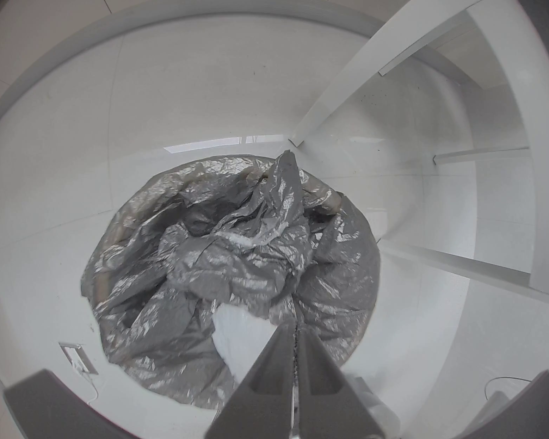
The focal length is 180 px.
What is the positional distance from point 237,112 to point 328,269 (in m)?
0.351

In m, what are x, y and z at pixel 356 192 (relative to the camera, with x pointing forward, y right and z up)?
(0.404, 0.193, 0.066)

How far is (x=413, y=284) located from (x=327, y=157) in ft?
1.640

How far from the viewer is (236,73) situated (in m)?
0.332

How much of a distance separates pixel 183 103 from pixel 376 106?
463 mm

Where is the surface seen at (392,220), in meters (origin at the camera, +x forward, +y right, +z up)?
(0.433, 0.316, 0.002)

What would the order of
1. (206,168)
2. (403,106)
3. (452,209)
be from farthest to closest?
(452,209)
(403,106)
(206,168)

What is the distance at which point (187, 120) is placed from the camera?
0.324m

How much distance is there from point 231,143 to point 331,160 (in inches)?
8.43

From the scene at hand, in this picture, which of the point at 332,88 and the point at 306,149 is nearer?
the point at 332,88

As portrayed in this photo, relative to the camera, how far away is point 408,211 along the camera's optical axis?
1.456 ft

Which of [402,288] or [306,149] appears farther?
[402,288]

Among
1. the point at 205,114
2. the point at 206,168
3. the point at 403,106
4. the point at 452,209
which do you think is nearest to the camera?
the point at 206,168

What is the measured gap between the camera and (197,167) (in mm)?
107

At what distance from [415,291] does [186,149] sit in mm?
770

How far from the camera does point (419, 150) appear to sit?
0.438 meters

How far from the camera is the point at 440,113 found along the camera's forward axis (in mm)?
450

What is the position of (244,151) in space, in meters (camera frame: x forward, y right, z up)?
(0.351, -0.061, 0.135)

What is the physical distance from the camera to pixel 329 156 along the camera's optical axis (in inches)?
15.16

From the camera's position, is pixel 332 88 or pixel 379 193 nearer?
pixel 332 88

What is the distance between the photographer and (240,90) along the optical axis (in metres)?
0.338

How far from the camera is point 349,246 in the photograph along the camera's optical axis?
4.81 inches

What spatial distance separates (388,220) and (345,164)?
0.646ft
